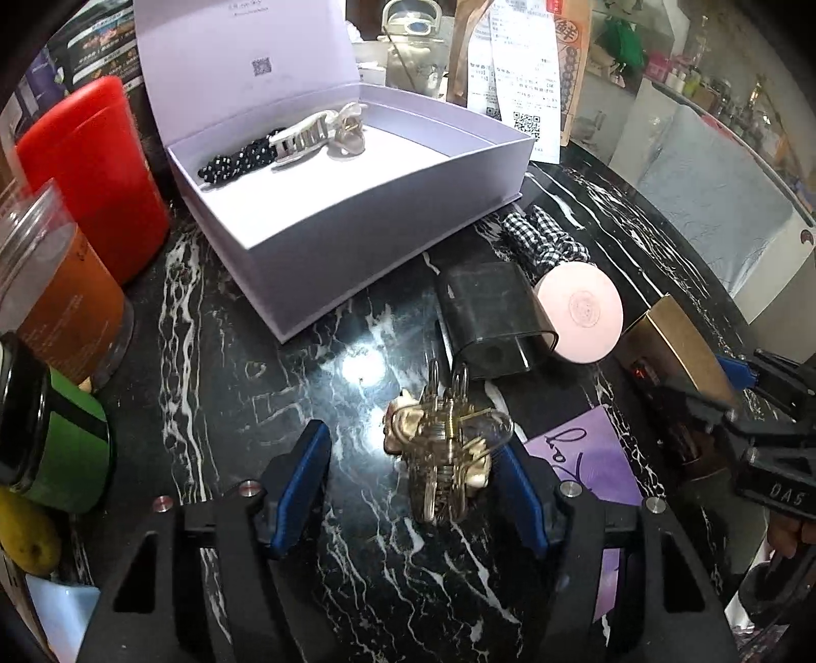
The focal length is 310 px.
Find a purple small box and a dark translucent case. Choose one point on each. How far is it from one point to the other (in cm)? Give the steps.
Purple small box: at (597, 459), depth ≈ 10.9 cm
Dark translucent case: at (490, 316), depth ≈ 11.8 cm
Difference across the image ≈ 7.7 cm
Depth difference = 11.8 - 10.9 = 0.9 cm
Straight-line distance = √(difference across the image² + depth difference²) = √(7.7² + 0.9²) = 7.8 cm
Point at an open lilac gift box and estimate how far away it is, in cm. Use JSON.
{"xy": [388, 225], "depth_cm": 14.7}
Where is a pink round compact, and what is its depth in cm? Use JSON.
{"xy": [582, 316], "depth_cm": 13.3}
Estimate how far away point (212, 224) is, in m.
0.133
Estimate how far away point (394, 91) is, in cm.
24.5
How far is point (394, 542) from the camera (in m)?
0.104
